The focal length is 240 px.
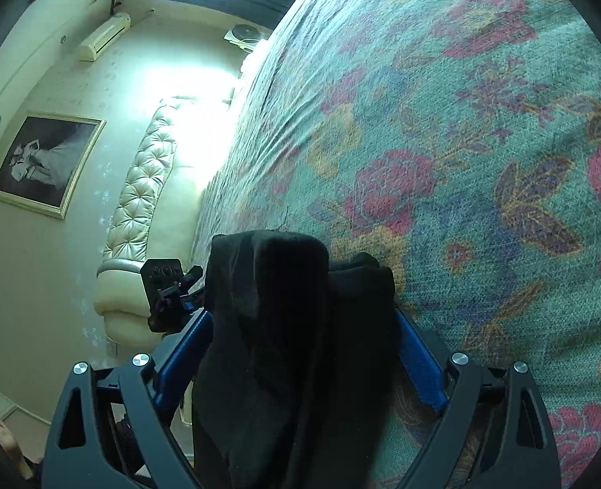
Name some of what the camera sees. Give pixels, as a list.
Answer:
- pants (293, 343)

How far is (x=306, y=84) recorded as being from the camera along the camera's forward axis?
29.9 cm

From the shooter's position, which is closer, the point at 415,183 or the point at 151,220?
the point at 415,183

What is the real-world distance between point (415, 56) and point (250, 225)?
1.042ft

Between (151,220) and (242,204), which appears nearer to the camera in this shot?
(242,204)

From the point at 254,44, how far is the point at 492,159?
3.001 meters

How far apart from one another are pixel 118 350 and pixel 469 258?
187.7 cm

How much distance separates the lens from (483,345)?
0.070 metres

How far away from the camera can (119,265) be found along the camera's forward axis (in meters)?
1.061

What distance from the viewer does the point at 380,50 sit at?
0.516 ft

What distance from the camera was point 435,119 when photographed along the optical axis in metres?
0.108

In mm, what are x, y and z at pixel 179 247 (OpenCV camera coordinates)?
(-662, 14, 1212)

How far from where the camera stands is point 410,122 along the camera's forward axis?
12.5cm

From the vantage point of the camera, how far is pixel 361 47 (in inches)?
7.33

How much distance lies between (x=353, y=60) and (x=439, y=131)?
16.1 centimetres

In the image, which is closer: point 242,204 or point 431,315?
point 431,315

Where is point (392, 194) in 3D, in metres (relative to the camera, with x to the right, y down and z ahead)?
(0.054, -0.029, 0.133)

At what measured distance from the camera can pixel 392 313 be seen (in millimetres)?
105
